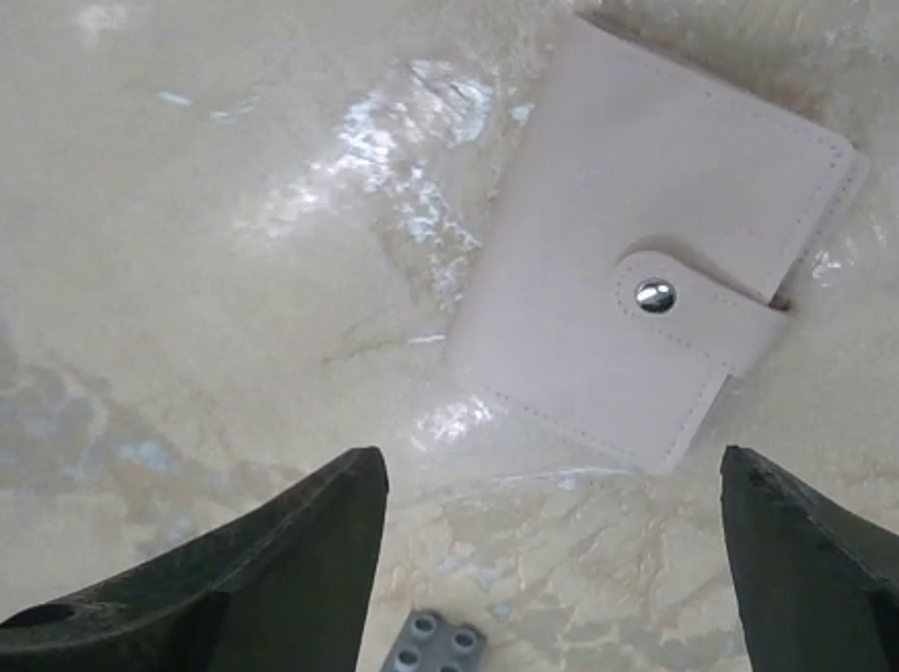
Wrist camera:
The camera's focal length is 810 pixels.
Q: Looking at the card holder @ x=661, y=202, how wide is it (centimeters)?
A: 7.9 centimeters.
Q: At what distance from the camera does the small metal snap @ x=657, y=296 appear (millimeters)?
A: 202 millimeters.
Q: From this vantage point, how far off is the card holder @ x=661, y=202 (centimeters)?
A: 19.3 centimeters.
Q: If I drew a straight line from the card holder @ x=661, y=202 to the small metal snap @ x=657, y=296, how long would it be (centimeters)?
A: 2.3 centimeters.
